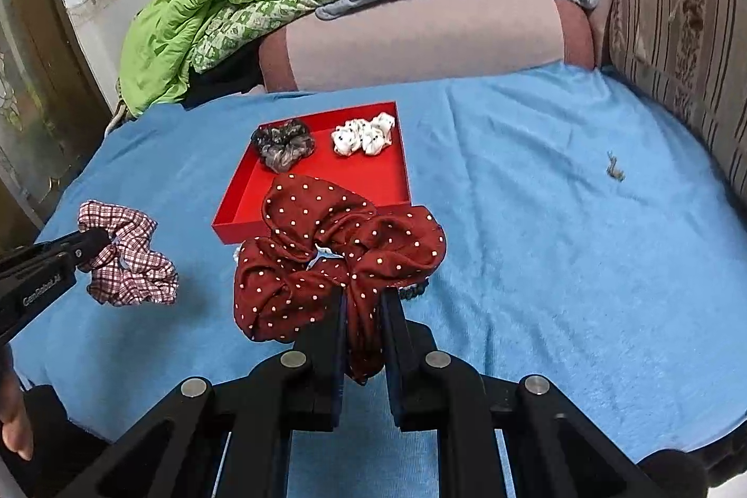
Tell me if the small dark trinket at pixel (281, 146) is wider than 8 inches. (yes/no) No.
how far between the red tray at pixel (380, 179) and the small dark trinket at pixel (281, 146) 6.3 inches.
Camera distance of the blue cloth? 15.1 inches.
